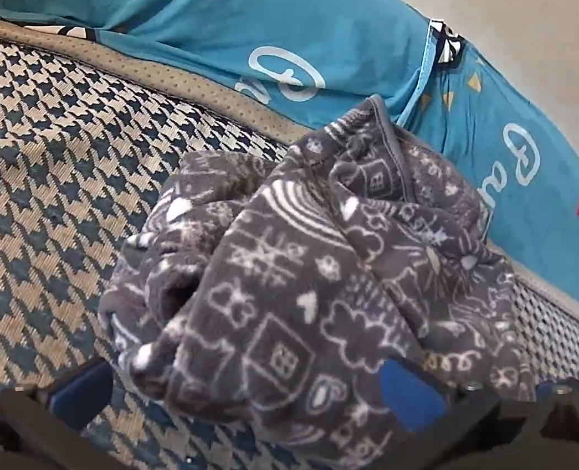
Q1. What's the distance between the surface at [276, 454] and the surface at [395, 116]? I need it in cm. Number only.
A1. 34.6

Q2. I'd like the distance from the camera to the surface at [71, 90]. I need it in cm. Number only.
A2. 29.3

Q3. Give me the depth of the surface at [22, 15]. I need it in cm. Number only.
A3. 30.9

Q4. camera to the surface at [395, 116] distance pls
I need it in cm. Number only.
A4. 41.8

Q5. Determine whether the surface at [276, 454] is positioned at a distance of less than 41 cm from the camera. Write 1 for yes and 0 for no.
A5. 1

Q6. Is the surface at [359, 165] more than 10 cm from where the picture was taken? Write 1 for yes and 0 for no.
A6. 1

